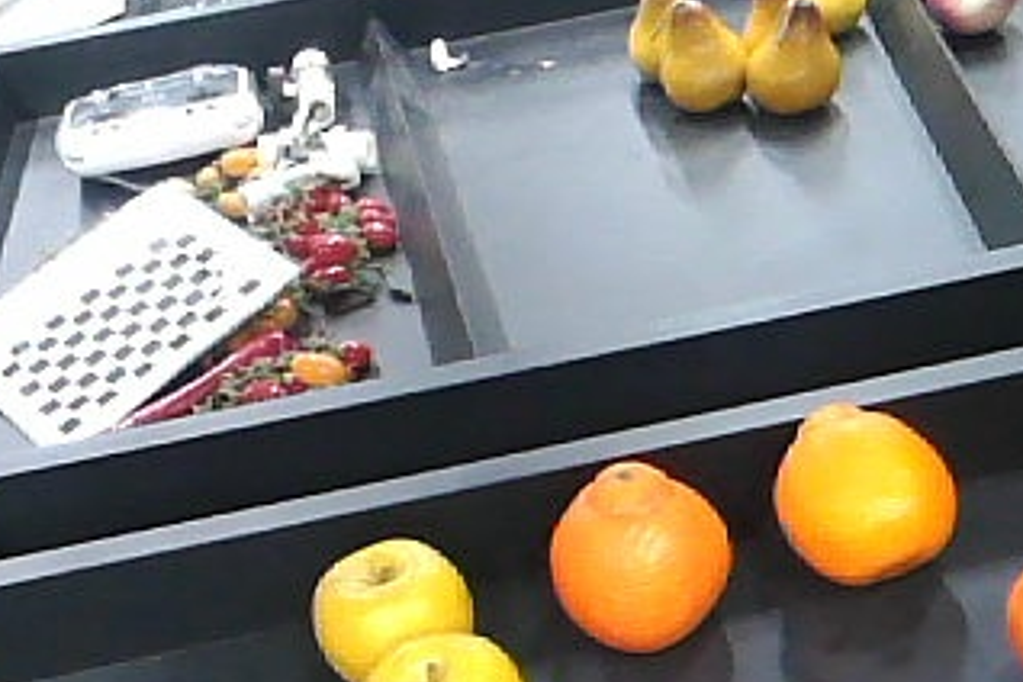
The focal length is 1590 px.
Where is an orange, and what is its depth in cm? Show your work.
Location: (863, 493)
Edge pixels: (783, 458), (947, 540)
Size in the image = sqrt((947 - 783)**2 + (540 - 458)**2) = 183 px
True size ~ 9.2 cm
Depth = focal length * true size / size in the image = 1590 * 9.2 / 183 = 79.9 cm
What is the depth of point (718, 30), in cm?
127.7
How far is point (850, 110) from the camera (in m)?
1.279
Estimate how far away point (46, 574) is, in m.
0.831
